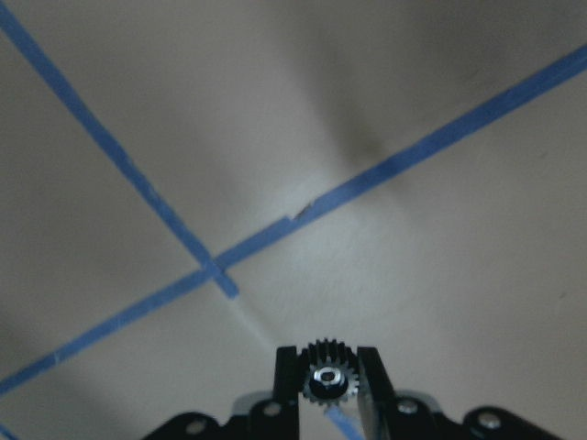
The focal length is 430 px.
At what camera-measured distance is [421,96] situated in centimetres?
19.0

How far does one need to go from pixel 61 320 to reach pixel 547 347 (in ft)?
0.960

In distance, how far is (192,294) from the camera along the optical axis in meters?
0.251

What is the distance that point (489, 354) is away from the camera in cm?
24.6

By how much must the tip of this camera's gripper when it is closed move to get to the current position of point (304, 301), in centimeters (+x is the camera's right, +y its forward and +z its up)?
(-0.6, 8.4, 1.1)

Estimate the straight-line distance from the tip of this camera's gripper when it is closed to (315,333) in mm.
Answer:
93

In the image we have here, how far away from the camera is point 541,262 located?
0.218 meters

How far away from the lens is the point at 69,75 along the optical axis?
20.3cm

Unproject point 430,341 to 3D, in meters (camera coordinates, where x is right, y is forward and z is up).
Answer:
(0.078, 0.246, -0.070)

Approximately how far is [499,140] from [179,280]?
18.3cm

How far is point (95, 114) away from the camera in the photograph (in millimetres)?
210

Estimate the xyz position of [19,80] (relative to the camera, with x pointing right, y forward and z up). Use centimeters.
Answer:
(-13.5, 20.7, 6.8)

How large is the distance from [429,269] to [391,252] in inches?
0.91

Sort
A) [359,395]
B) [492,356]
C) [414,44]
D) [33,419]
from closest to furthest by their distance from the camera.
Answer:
[359,395] → [414,44] → [492,356] → [33,419]

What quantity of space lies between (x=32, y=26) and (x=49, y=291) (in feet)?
0.499

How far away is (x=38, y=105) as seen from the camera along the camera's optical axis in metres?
0.212

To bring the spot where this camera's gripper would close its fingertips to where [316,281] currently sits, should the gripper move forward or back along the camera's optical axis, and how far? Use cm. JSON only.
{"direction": "forward", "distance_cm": 7.8}

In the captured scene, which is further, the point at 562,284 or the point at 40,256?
the point at 40,256

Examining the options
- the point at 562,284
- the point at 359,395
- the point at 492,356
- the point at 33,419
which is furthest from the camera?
the point at 33,419

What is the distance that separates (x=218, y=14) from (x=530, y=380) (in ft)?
0.855

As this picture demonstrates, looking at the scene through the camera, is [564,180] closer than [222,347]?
Yes

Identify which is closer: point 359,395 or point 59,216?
point 359,395

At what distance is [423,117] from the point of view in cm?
19.4

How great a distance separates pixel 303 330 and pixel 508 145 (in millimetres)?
148

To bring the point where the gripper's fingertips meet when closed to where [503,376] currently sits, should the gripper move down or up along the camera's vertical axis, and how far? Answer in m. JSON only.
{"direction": "down", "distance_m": 0.035}

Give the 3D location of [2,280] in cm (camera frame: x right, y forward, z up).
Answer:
(-18.2, 26.3, -3.7)

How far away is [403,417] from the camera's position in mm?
109
